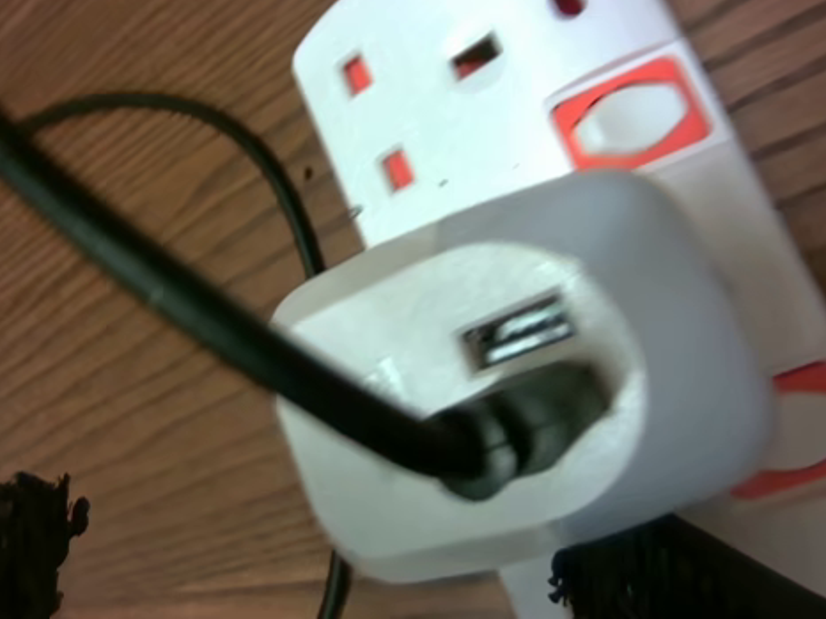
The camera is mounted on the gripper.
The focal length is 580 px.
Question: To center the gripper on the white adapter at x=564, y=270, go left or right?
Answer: right

